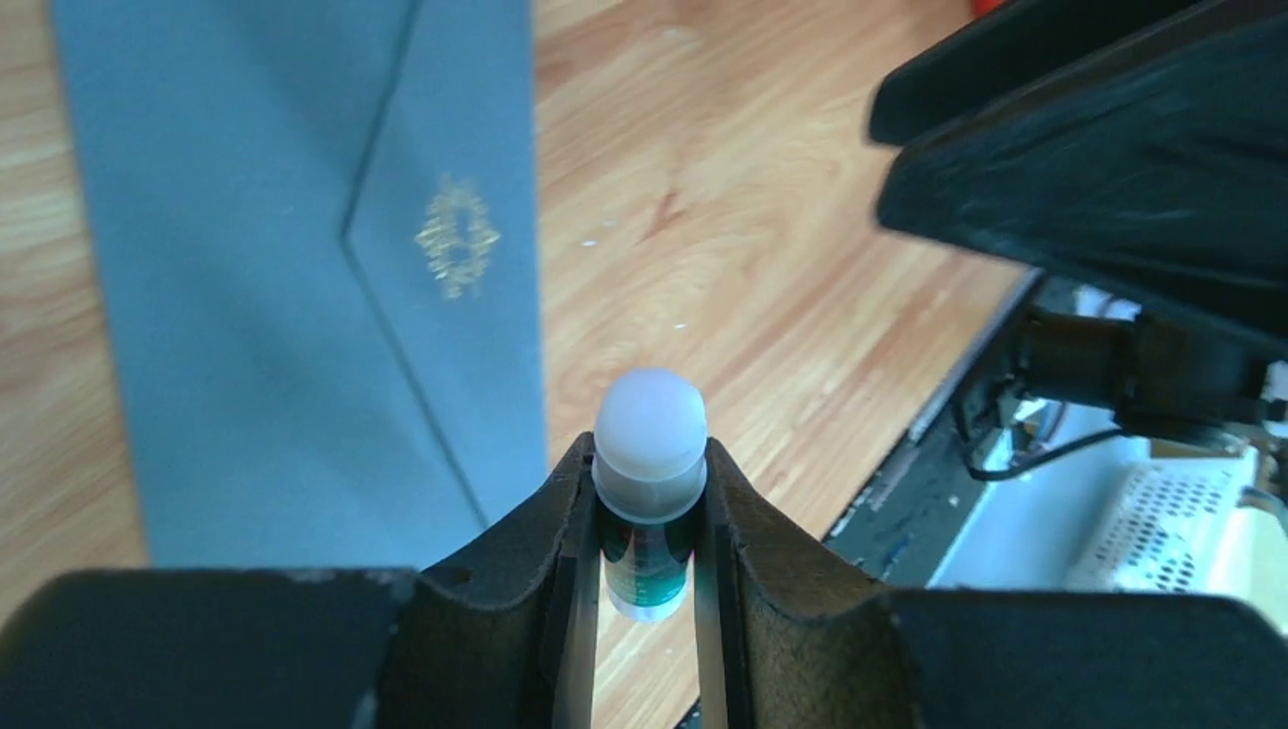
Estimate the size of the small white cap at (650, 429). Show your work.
Actual size ≈ 2.5 cm
Opposite edges: (647, 523), (652, 370)
Apparent size = √((652 − 647)² + (523 − 370)²) = 153 px
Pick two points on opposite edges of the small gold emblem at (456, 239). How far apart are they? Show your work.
Actual size ≈ 2.7 cm
Opposite edges: (441, 279), (474, 194)
Apparent size = √((474 − 441)² + (279 − 194)²) = 91 px
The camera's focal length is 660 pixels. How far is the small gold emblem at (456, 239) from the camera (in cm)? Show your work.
Distance from the camera = focal length × actual size ÷ apparent size = 660 × 2.7 ÷ 91 = 19.6 cm
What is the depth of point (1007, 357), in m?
0.46
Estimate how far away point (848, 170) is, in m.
0.32
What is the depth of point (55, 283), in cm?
13.7
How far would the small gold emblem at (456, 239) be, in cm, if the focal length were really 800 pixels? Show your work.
Distance from the camera = focal length × actual size ÷ apparent size = 800 × 2.7 ÷ 91 = 23.7 cm
